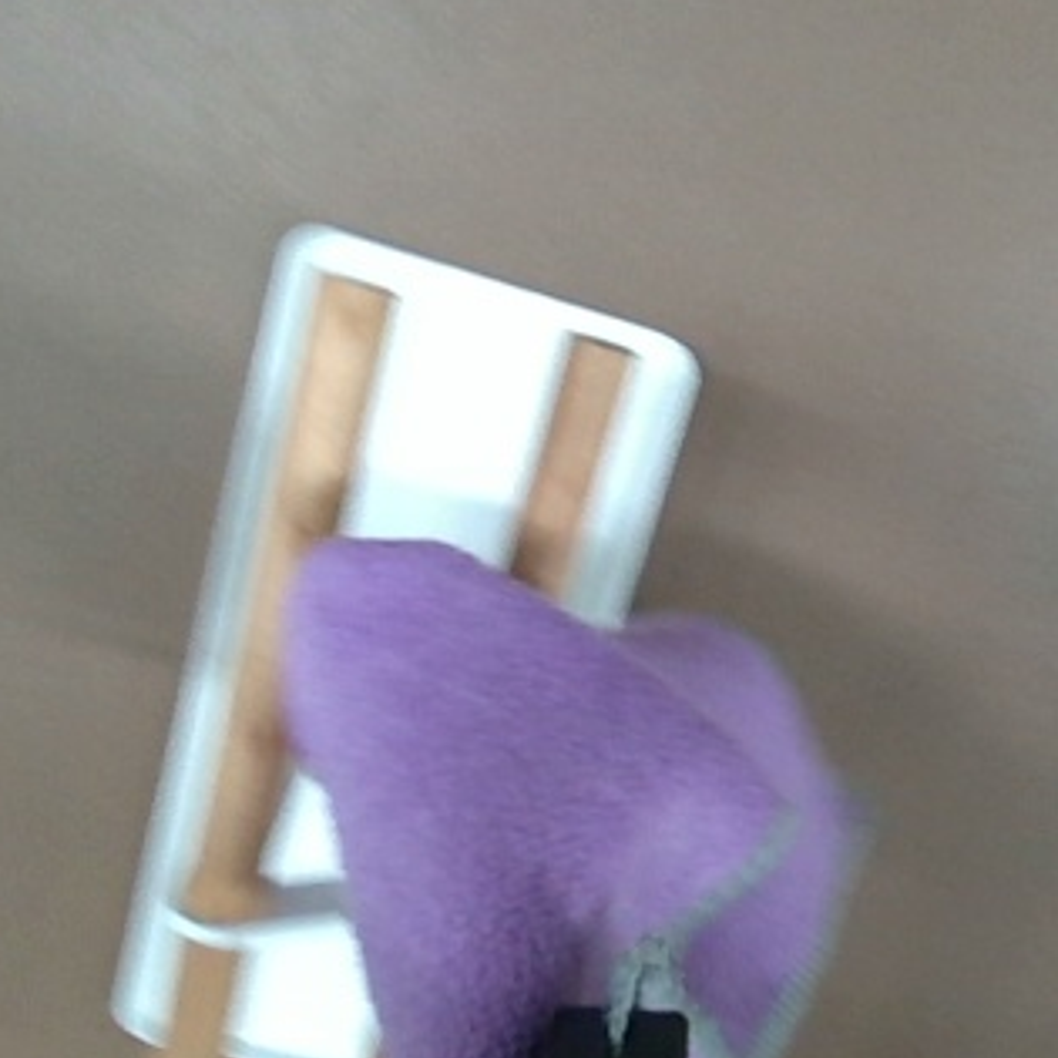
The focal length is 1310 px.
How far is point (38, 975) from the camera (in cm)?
38.2
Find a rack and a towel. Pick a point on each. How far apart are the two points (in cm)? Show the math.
Rack: pixel (458, 411), depth ~ 33.9 cm
Towel: pixel (539, 834), depth ~ 17.2 cm
Offset in the image plane ~ 9.5 cm
Depth offset = 33.9 - 17.2 = 16.7 cm
Distance = sqrt(offset in the image plane**2 + depth offset**2) = sqrt(9.5**2 + 16.7**2) = 19.2 cm
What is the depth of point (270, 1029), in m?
0.39
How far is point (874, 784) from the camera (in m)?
0.39
